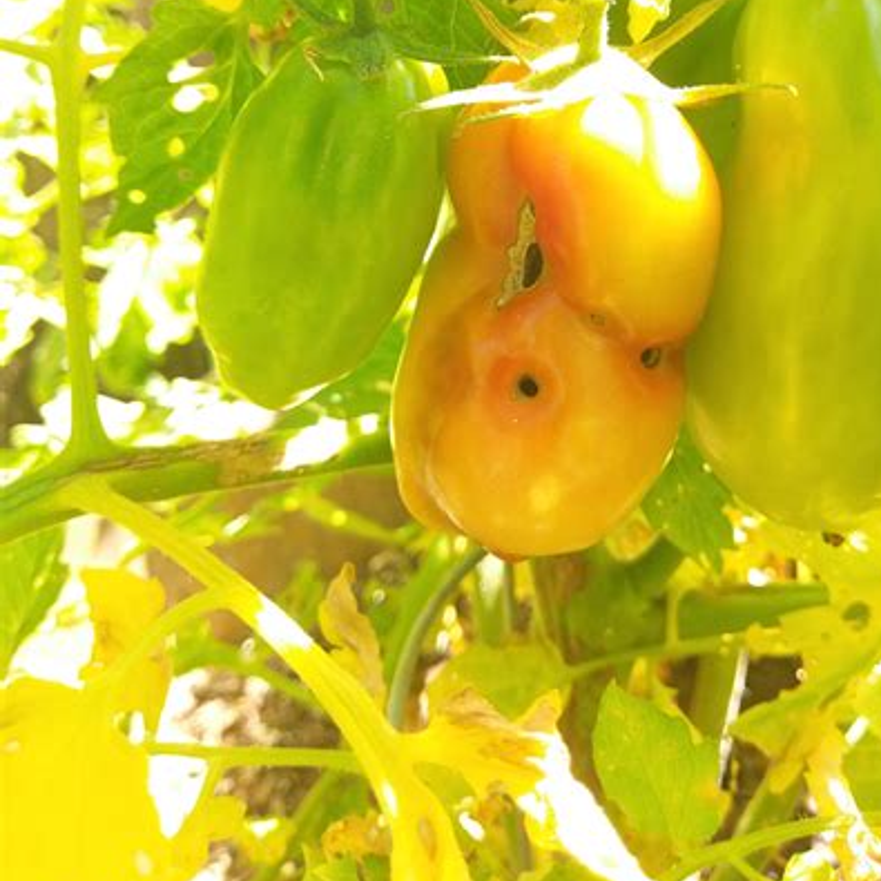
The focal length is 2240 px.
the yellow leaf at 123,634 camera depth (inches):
14.9
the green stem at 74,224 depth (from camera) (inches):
14.5
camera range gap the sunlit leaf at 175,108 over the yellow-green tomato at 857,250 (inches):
3.6
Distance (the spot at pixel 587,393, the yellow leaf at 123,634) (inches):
4.0
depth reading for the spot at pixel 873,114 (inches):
12.5
